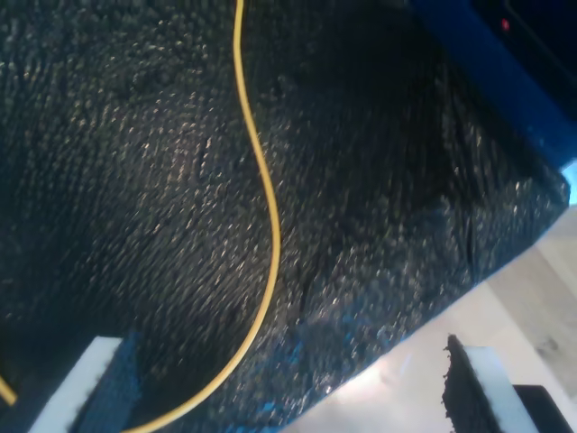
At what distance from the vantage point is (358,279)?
45.8 cm

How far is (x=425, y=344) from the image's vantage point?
0.50 meters

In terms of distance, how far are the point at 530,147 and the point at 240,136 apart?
10.19 inches

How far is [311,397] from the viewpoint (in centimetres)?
43.1

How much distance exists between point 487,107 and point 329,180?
16.1 centimetres

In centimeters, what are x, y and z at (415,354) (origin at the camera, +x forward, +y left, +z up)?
(49.5, -10.8, -12.5)

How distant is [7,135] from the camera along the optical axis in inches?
19.79

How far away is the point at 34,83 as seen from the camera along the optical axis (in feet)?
1.70

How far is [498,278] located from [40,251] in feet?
1.30

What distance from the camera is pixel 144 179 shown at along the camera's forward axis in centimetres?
49.0

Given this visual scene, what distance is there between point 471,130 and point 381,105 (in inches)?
3.27

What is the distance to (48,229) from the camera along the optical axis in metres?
0.48

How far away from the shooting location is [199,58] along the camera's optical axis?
52.5 cm

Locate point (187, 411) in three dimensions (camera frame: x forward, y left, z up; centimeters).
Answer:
(42.4, 8.2, -15.1)
